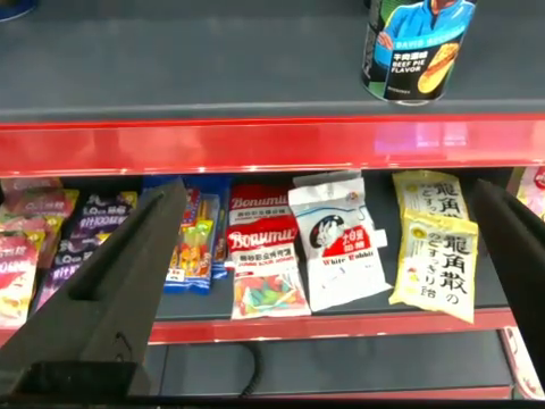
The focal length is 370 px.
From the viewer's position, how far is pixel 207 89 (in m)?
0.302

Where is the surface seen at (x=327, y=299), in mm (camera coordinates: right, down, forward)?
(92, 157, 617)

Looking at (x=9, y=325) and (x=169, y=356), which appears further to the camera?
(x=169, y=356)

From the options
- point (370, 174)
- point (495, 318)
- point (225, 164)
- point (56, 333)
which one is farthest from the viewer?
point (370, 174)

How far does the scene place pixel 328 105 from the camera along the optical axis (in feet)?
0.917

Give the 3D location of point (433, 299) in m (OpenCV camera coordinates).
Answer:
(0.262, 0.154, 0.596)

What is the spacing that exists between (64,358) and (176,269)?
1.945 ft

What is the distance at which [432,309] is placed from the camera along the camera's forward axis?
0.591 m

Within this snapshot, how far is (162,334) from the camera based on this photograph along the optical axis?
0.635m

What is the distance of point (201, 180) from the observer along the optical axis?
2.460 feet

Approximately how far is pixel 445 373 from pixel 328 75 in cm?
89.8

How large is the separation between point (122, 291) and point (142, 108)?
232 millimetres

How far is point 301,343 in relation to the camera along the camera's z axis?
0.968 meters

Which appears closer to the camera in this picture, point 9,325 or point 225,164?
point 225,164

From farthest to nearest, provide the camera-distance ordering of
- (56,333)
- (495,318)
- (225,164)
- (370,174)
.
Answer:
1. (370,174)
2. (495,318)
3. (225,164)
4. (56,333)

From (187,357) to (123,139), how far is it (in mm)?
821

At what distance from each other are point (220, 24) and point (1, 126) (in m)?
0.205

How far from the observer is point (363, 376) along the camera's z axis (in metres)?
0.923

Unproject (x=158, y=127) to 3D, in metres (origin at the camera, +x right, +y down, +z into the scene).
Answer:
(-0.082, -0.056, 0.283)

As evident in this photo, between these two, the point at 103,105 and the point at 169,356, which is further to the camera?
the point at 169,356

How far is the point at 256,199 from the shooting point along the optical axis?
738 millimetres

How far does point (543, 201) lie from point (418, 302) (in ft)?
0.803

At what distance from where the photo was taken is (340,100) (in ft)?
0.919
